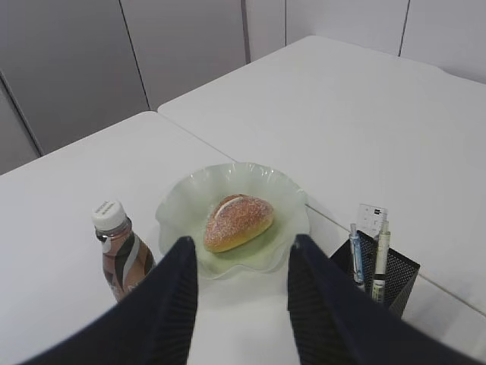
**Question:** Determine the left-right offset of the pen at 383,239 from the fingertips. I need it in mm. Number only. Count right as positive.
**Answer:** +146

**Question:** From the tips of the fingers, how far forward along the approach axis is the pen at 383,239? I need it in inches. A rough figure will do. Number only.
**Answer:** 8

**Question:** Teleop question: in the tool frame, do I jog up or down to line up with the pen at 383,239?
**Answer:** down

